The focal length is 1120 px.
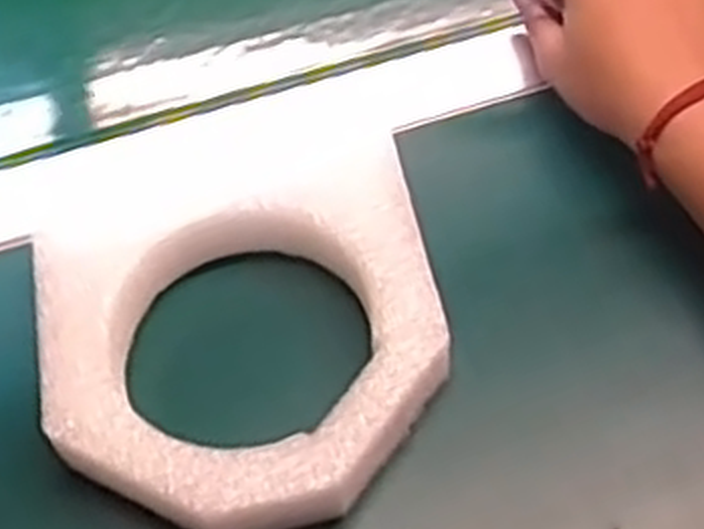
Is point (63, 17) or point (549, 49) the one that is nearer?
point (549, 49)

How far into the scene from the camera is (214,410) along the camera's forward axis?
430 mm

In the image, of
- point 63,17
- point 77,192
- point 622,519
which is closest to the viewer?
point 622,519

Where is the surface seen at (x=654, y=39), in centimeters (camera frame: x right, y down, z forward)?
(12.3, -9.1, 44.4)

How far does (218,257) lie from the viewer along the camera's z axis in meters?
0.453

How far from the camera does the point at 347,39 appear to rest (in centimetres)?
54.6

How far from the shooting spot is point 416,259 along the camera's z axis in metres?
0.431

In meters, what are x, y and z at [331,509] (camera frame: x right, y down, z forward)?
(-0.007, 0.086, 0.408)

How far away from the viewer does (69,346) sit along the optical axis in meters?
0.421

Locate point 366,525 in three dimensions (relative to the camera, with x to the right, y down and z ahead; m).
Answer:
(0.006, 0.095, 0.424)

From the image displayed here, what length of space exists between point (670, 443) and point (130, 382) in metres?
0.208

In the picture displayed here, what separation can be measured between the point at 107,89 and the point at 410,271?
18.8 centimetres

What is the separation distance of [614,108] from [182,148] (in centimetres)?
18.9

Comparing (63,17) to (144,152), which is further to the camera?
(63,17)

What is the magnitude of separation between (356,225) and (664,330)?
130 millimetres

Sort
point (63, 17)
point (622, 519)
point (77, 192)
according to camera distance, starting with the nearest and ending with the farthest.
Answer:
point (622, 519), point (77, 192), point (63, 17)

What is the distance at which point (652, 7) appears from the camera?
0.444 m

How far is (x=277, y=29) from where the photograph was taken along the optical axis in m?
0.550

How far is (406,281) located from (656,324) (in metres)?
0.105

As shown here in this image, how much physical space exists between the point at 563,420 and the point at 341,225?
116mm

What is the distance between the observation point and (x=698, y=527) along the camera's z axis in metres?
0.411

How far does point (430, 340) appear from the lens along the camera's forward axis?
0.416 m
